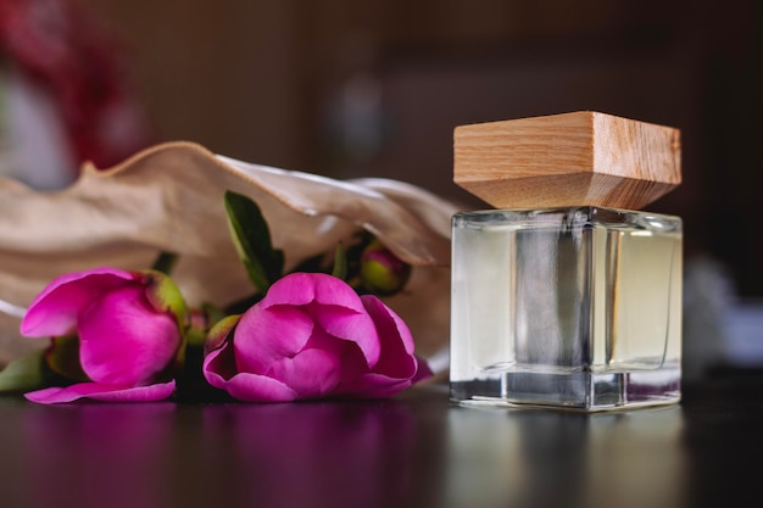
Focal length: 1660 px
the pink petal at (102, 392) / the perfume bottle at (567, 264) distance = 15cm
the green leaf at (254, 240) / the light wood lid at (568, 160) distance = 11cm
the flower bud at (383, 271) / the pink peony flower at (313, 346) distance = 6cm
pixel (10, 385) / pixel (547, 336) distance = 18cm
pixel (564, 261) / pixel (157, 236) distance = 15cm
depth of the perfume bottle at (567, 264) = 52cm
